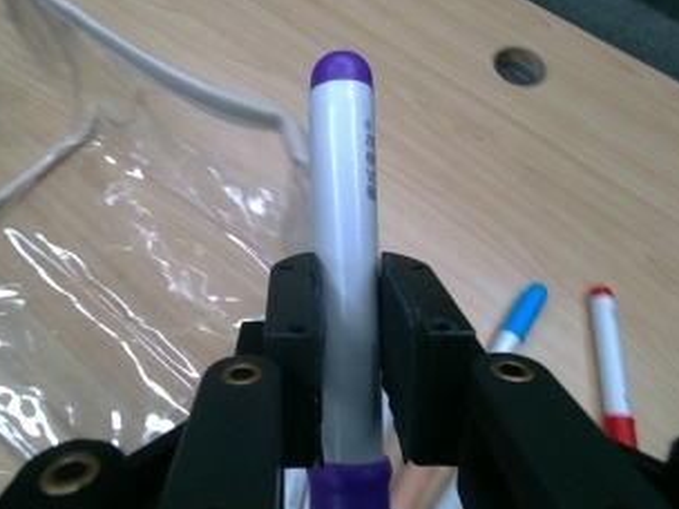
(1) How much distance separates the camera from the spot at pixel <470, 311>? Answer in meters. Reply in plain English.
Solution: From where the picture was taken, the spot at pixel <470, 311> is about 0.348 metres away.
(2) What's nearer the camera in this picture, the purple marker at pixel <347, 260> or the spot at pixel <166, 447>? Reply in plain English.
Solution: Of the purple marker at pixel <347, 260> and the spot at pixel <166, 447>, the one in front from the camera's view is the spot at pixel <166, 447>.
(3) Checking: how far is the spot at pixel <324, 233> from my camera right now? Answer in meters. Reply in plain English.
Solution: Relative to the camera, the spot at pixel <324, 233> sits at a depth of 0.108 metres.
(4) Report the depth value at the spot at pixel <664, 68>. Answer in meters. Reply in plain English.
Solution: The spot at pixel <664, 68> has a depth from the camera of 1.412 metres.
